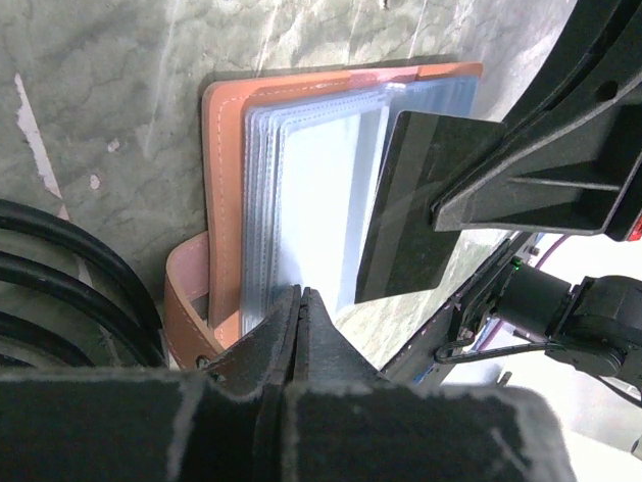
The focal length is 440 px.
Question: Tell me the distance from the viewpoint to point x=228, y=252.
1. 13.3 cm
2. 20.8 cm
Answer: 1

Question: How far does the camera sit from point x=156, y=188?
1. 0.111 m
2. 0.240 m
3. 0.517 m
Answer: 1

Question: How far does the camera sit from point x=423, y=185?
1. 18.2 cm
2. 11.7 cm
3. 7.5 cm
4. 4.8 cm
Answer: 1

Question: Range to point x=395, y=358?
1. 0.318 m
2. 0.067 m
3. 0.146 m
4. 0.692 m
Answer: 1

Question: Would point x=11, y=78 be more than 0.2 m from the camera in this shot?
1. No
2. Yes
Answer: 1

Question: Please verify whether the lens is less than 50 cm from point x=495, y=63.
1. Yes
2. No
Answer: 1

